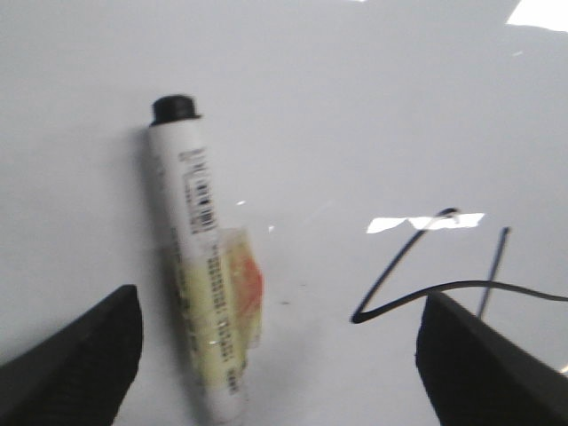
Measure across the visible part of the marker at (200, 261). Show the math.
Physical size: about 1.6 cm
Edge pixels: (175, 266), (226, 256)
Size in the image = sqrt((226 - 175)^2 + (266 - 256)^2) = 52 px
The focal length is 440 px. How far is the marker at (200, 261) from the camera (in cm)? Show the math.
Distance = focal length * physical size / size in the image = 440 * 1.6 / 52 = 13.5 cm
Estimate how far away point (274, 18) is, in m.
0.15
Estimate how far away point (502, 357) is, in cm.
8.2
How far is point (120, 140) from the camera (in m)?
0.14
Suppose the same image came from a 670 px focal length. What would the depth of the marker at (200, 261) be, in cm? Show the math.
Distance = focal length * physical size / size in the image = 670 * 1.6 / 52 = 20.6 cm
